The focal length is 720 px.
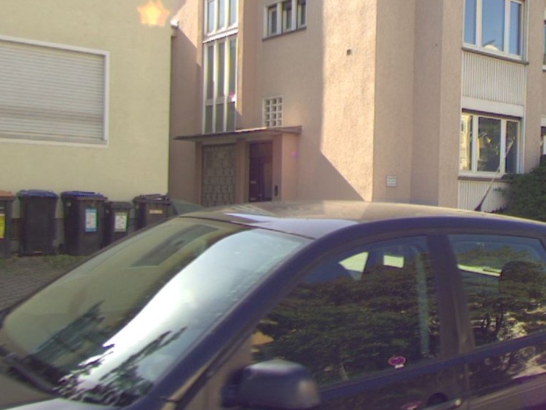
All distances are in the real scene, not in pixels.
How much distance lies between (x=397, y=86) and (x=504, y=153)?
3613 mm

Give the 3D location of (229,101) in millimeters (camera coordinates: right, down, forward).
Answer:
(-1287, -3023, 22259)

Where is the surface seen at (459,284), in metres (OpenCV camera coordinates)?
(1.08, 0.44, 4.05)

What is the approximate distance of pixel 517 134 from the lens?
1939cm

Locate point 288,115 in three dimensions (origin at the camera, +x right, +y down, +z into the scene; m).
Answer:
(0.48, -2.38, 20.20)

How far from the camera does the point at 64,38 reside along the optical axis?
1314cm

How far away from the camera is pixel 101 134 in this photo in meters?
13.7

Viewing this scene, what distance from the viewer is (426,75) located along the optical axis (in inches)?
688

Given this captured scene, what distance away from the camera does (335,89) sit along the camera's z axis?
18.4 m

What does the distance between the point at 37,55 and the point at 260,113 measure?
30.0 ft

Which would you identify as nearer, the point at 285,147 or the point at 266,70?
the point at 285,147

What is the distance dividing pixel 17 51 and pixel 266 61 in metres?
9.44

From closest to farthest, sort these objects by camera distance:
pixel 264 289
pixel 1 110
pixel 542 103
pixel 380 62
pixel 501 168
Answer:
pixel 264 289
pixel 1 110
pixel 380 62
pixel 501 168
pixel 542 103

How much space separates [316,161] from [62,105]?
7.63 m

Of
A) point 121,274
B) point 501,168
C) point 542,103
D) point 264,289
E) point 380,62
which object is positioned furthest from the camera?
point 542,103

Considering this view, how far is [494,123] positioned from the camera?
20289mm

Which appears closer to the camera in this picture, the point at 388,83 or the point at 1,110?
the point at 1,110

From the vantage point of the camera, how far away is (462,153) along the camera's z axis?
21332 mm

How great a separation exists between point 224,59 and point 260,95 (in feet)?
5.72

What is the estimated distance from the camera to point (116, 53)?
1367 cm

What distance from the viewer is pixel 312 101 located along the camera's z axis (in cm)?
1928

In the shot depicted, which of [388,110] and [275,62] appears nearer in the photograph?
[388,110]

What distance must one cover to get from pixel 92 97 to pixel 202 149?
9972 mm
